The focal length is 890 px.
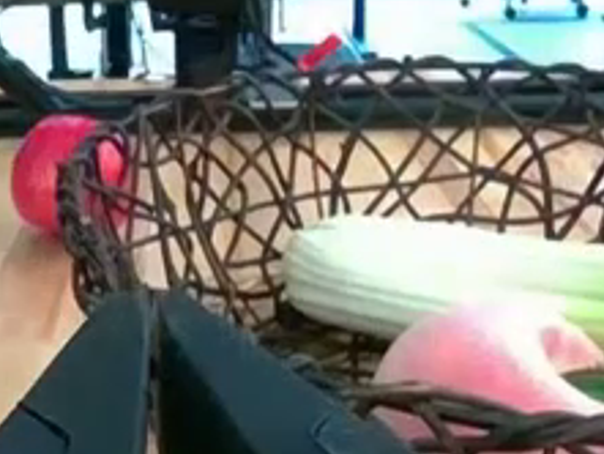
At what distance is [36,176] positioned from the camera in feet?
1.720

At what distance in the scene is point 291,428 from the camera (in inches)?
2.89

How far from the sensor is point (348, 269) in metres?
0.325

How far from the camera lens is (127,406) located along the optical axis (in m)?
0.074

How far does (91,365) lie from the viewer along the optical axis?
81 millimetres

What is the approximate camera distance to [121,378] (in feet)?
0.260

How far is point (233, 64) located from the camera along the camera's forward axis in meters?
0.755

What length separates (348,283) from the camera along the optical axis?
324 millimetres

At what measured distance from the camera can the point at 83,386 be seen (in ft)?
0.251
